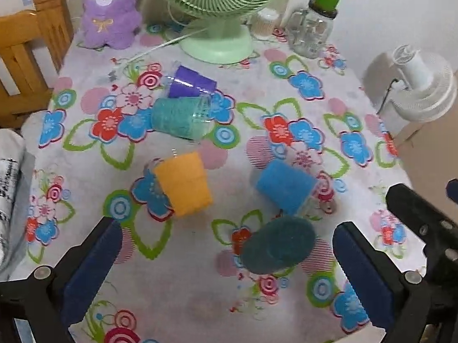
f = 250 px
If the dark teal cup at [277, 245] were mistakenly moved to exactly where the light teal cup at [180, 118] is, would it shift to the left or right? Left
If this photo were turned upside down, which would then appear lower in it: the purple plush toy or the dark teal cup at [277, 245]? The purple plush toy
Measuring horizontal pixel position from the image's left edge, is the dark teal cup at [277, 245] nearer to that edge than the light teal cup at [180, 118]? No
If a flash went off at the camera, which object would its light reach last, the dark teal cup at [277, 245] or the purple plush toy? The purple plush toy
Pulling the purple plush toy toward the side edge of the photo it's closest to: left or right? Left
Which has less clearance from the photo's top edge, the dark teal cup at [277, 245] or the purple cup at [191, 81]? The purple cup
